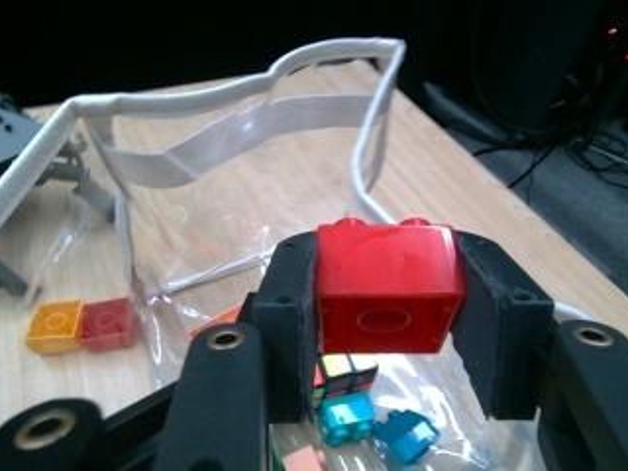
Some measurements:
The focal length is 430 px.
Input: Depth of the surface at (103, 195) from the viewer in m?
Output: 0.400
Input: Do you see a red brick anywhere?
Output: yes
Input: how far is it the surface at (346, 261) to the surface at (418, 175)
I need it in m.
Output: 0.419
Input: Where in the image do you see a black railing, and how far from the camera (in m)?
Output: can't see any black railing
